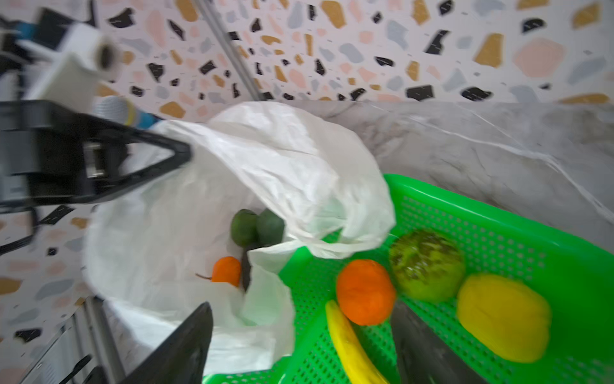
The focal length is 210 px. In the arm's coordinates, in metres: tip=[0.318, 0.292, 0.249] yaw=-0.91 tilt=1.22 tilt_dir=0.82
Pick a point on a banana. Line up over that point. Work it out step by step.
Banana: at (361, 371)
Going straight down, the gripper lands at: (378, 359)
Error right in the picture ≈ -0.016 m
Error up in the picture ≈ -0.012 m
Picture right, in the arm's axes = (cos(yaw), sin(yaw)) = (cos(-0.91), sin(-0.91)) = (0.614, -0.790)
Picture up, in the arm's axes = (-sin(yaw), cos(yaw)) = (0.790, 0.614)
Move = error right × picture right + error up × picture up = -0.016 × (0.614, -0.790) + (-0.012) × (0.790, 0.614) = (-0.019, 0.005) m
New position = tip + move = (0.318, 0.292) + (-0.019, 0.005) = (0.299, 0.297) m
Length of the move = √((-0.019)² + 0.005²) = 0.01965 m
Lined up before the move (within 0.02 m)? 0.01965 < 0.02, so yes
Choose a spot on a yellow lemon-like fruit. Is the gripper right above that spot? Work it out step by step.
Yellow lemon-like fruit: at (504, 314)
Going straight down, the gripper lands at: (378, 359)
Error right in the picture ≈ 0.124 m
Error up in the picture ≈ 0.021 m
Picture right, in the arm's axes = (cos(yaw), sin(yaw)) = (cos(-0.91), sin(-0.91)) = (0.614, -0.790)
Picture up, in the arm's axes = (-sin(yaw), cos(yaw)) = (0.790, 0.614)
Move = error right × picture right + error up × picture up = 0.124 × (0.614, -0.790) + 0.021 × (0.790, 0.614) = (0.093, -0.085) m
New position = tip + move = (0.318, 0.292) + (0.093, -0.085) = (0.411, 0.207) m
Length of the move = √(0.093² + (-0.085)²) = 0.126 m
Lined up (within 0.02 m)? 0.126 ≥ 0.02, so no
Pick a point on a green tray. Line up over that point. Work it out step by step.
Green tray: at (508, 245)
Going straight down, the gripper lands at: (378, 359)
Error right in the picture ≈ 0.153 m
Error up in the picture ≈ 0.073 m
Picture right, in the arm's axes = (cos(yaw), sin(yaw)) = (cos(-0.91), sin(-0.91)) = (0.614, -0.790)
Picture up, in the arm's axes = (-sin(yaw), cos(yaw)) = (0.790, 0.614)
Move = error right × picture right + error up × picture up = 0.153 × (0.614, -0.790) + 0.073 × (0.790, 0.614) = (0.152, -0.076) m
New position = tip + move = (0.318, 0.292) + (0.152, -0.076) = (0.470, 0.216) m
Length of the move = √(0.152² + (-0.076)²) = 0.170 m
Lined up before the move (within 0.02 m)? 0.170 ≥ 0.02, so no
